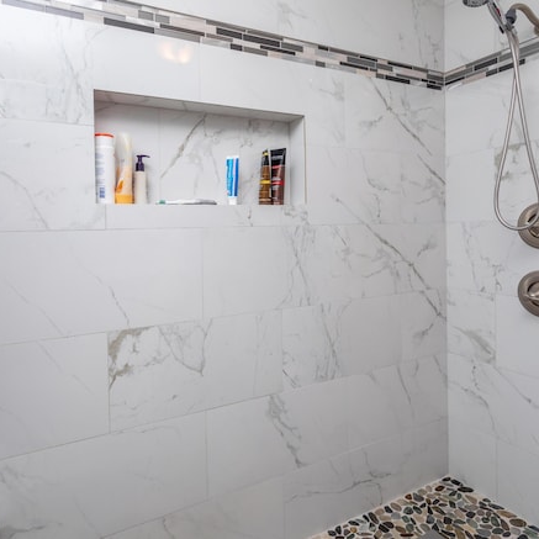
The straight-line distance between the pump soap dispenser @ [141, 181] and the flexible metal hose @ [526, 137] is 1.19 m.
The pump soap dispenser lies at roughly 1.58 m from the camera.
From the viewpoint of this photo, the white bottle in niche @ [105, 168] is 1.50 m away.
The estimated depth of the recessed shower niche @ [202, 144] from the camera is 1.73 m.
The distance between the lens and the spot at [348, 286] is 1.90 m.
